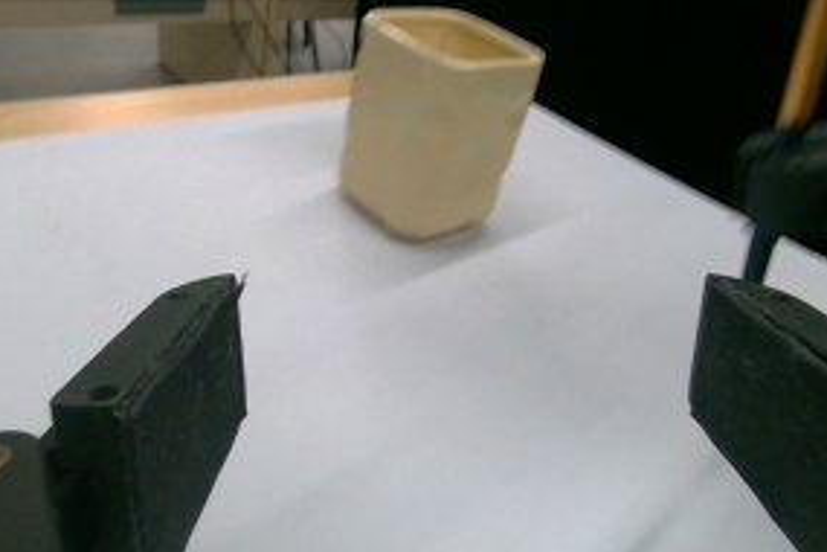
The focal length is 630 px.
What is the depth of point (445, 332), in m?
0.311
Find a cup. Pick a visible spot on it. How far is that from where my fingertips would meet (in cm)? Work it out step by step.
Where the fingertips would meet: pixel (454, 317), depth ≈ 11.4 cm
Cup: pixel (439, 117), depth ≈ 31.8 cm
Forward = object depth − fingertip depth = 31.8 − 11.4 = 20.4 cm
Right of the fingertips ≈ 1.0 cm
Down from the fingertips ≈ -8.7 cm
Total distance = √(forward² + right² + down²) = √(20.4² + 1.0² + (-8.7)²) = 22.2 cm
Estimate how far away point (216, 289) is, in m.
0.091
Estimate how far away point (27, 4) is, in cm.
125.1
